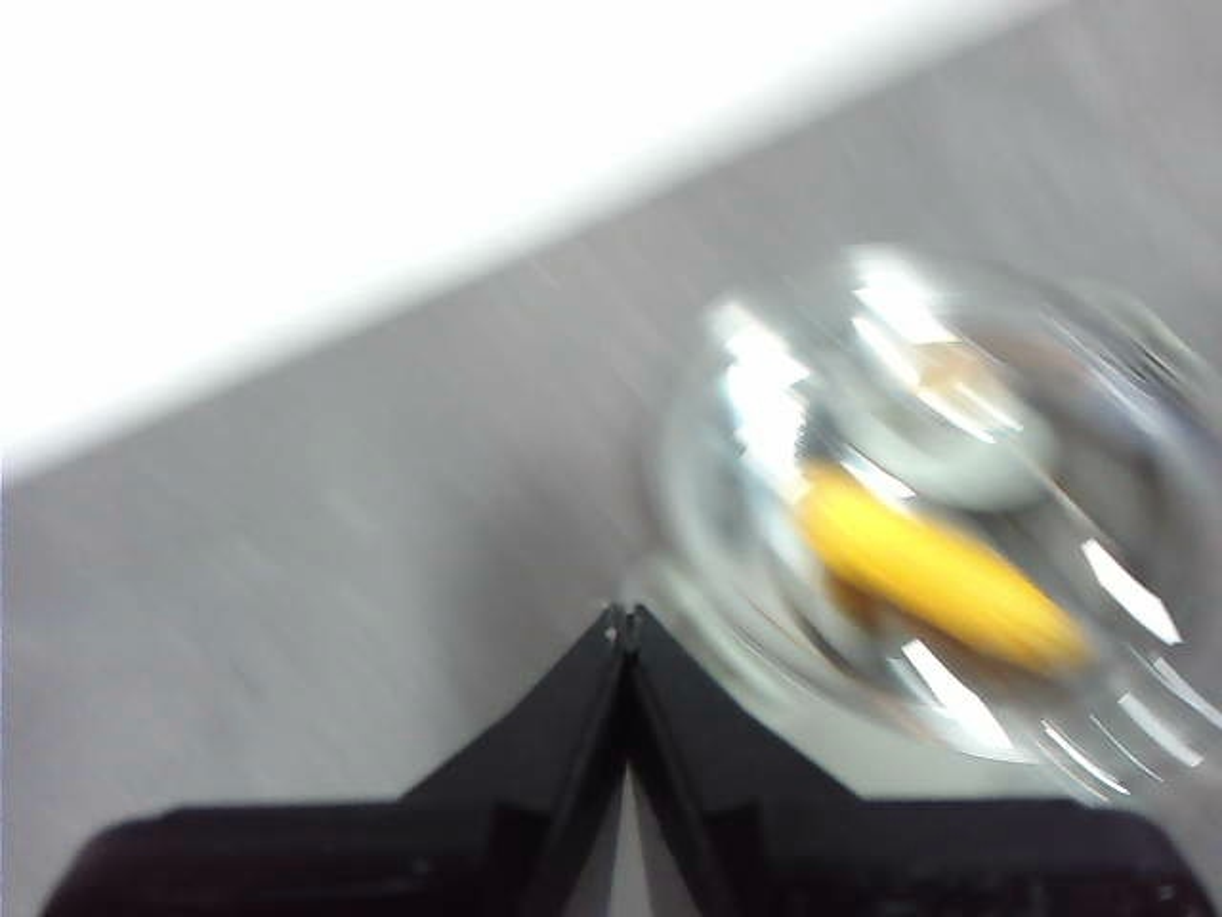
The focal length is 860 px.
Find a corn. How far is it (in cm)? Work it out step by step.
Position in the image: (930, 568)
Endpoints: (798, 502), (1086, 651)
Size in pixels = √((1086 - 798)² + (651 - 502)²) = 324 px
Real size ≈ 15.5 cm
Depth = focal length × real size / size in pixels = 860 × 15.5 / 324 = 41.1 cm
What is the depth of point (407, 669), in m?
0.515
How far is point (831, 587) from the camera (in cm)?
44.5
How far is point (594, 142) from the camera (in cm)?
75.3
